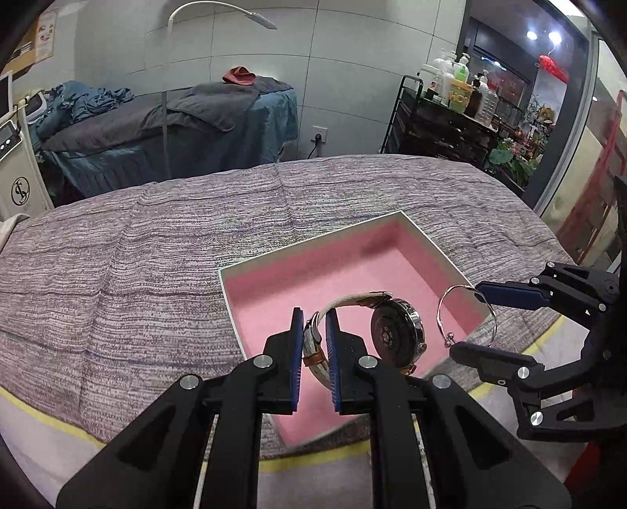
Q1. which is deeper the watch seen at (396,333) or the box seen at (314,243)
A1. The box.

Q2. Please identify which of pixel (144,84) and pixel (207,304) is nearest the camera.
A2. Pixel (207,304).

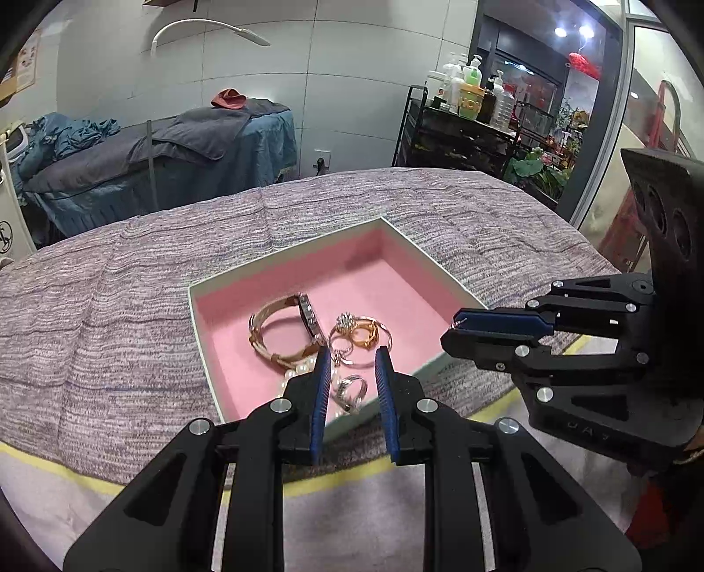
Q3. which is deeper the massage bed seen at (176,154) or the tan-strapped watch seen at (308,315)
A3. The massage bed.

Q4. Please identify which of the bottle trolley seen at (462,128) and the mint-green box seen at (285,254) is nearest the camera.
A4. The mint-green box.

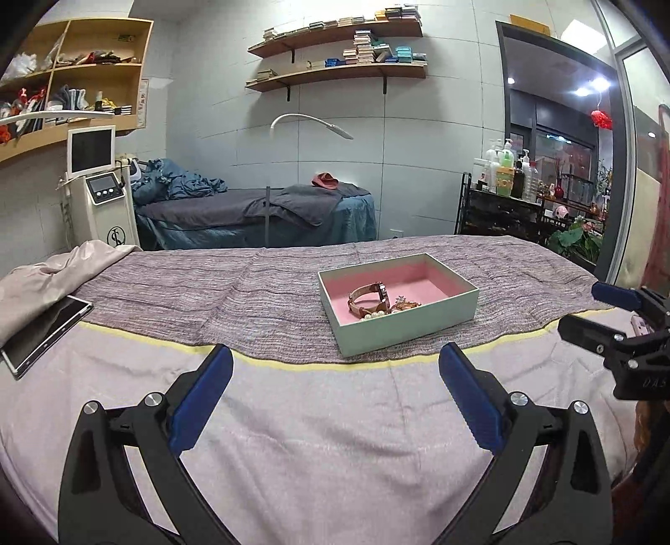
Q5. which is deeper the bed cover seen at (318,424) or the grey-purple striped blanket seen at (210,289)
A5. The grey-purple striped blanket.

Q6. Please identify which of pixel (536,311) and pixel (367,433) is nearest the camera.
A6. Pixel (367,433).

